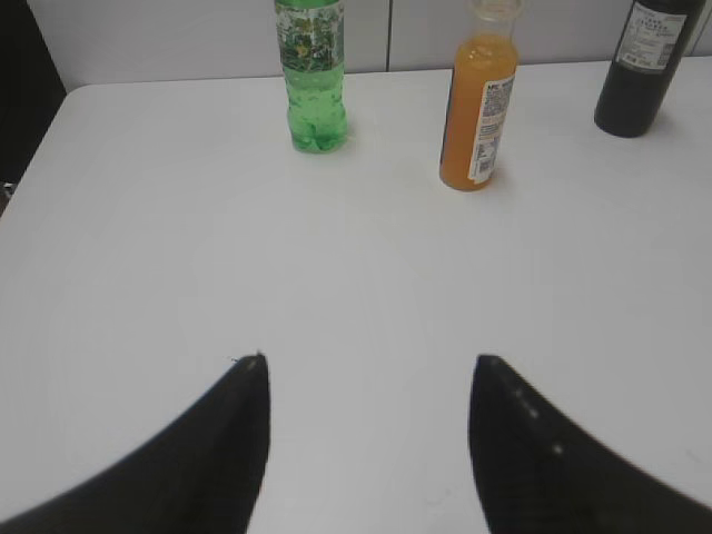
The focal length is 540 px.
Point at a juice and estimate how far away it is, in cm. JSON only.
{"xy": [476, 117], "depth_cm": 45.9}
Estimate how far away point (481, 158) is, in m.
0.491
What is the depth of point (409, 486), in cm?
32.8
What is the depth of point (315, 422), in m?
0.356
